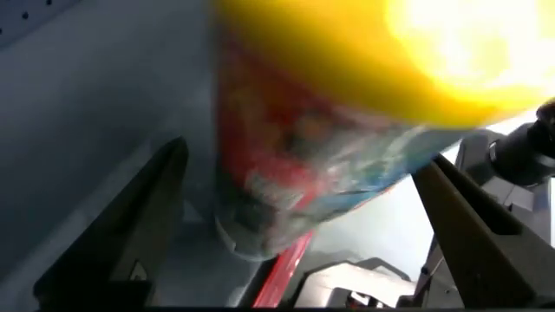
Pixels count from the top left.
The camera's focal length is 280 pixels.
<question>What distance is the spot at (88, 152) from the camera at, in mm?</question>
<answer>approx. 226 millimetres</answer>
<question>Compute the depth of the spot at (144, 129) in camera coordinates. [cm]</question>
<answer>approx. 24.1 centimetres</answer>
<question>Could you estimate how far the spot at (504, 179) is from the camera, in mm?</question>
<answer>approx. 455 millimetres</answer>
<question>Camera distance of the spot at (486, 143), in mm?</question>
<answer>approx. 487 millimetres</answer>
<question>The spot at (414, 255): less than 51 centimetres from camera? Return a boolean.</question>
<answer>false</answer>
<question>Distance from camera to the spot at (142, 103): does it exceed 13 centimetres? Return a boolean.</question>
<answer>true</answer>
